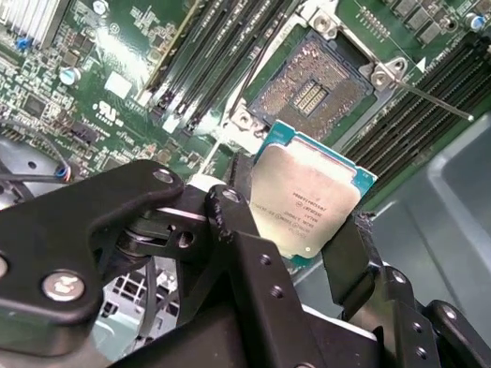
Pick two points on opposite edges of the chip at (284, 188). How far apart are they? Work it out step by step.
Real span: about 4.2 cm
Edge pixels: (252, 170), (342, 223)
Span in pixels = sqrt((342 - 252)^2 + (223 - 170)^2) = 104 px
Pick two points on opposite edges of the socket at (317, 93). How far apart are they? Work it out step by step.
Real span: about 5.0 cm
Edge pixels: (283, 62), (343, 118)
Span in pixels = sqrt((343 - 283)^2 + (118 - 62)^2) = 82 px
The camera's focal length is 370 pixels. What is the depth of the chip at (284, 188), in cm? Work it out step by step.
Distance = focal length * real span / span in pixels = 370 * 4.2 / 104 = 14.9 cm
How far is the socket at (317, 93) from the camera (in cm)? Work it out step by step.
Distance = focal length * real span / span in pixels = 370 * 5.0 / 82 = 22.6 cm
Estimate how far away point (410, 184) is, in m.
0.254
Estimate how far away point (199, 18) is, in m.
0.199
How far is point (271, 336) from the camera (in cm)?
6.6
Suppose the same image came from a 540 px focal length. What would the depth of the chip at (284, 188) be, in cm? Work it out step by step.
Distance = focal length * real span / span in pixels = 540 * 4.2 / 104 = 21.8 cm
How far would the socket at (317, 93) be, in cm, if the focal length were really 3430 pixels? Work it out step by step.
Distance = focal length * real span / span in pixels = 3430 * 5.0 / 82 = 209.1 cm
